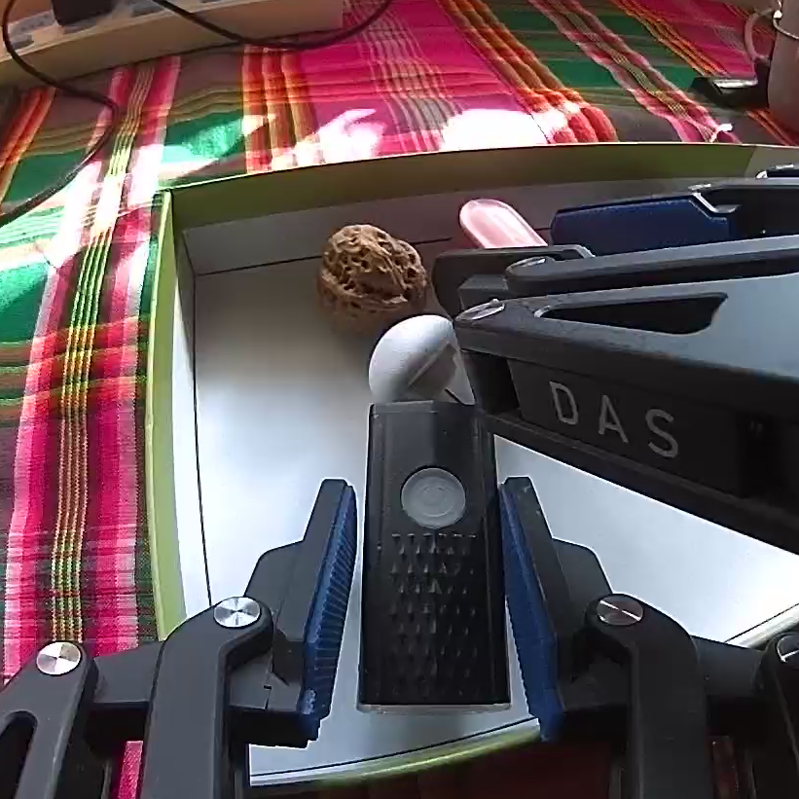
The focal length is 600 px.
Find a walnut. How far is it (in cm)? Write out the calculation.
Location: (372, 282)
Endpoints: (318, 276), (425, 276)
Span in pixels = 425 - 318 = 107 px
True span ≈ 2.9 cm
Distance from the camera = focal length × true span / span in pixels = 600 × 2.9 / 107 = 16.3 cm
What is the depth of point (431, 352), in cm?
13.9
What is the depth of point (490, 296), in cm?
12.1
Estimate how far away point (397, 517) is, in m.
0.112
